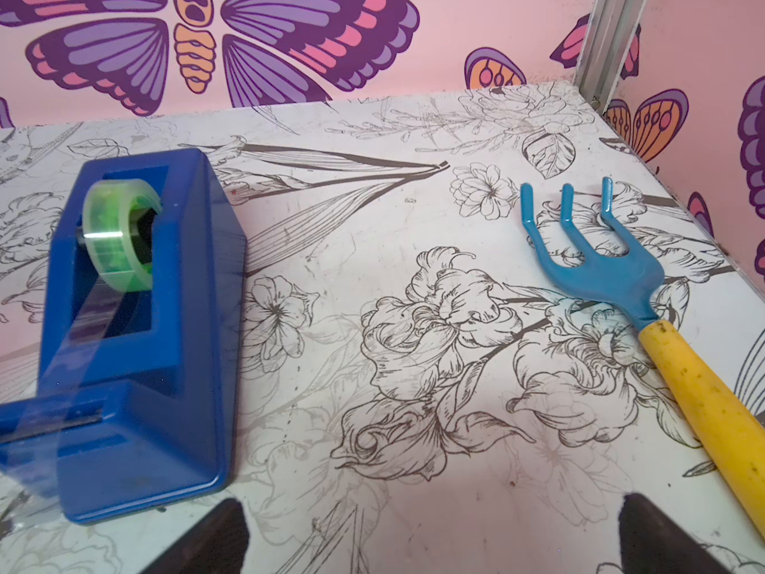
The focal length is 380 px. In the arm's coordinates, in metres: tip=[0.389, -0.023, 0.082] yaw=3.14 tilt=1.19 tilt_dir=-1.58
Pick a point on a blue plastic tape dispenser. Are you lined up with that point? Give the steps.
Blue plastic tape dispenser: pixel (122, 428)
Going straight down, the gripper lands at: (432, 571)
Offset right in the image ≈ -0.098 m
Offset up in the image ≈ 0.026 m
Image right, in the arm's axes = (cos(yaw), sin(yaw)) = (cos(3.14), sin(3.14)) = (-1.000, 0.002)
Image up, in the arm's axes = (-sin(yaw), cos(yaw)) = (-0.002, -1.000)
Move = offset right * image right + offset up * image up = -0.098 * (-1.000, 0.002) + 0.026 * (-0.002, -1.000) = (0.098, -0.026) m
Goal = tip + move = (0.389, -0.023) + (0.098, -0.026) = (0.487, -0.049) m
Distance to move = sqrt(0.098^2 + (-0.026)^2) = 0.101 m
Lined up (within 0.02 m)? 0.101 >= 0.02, so no
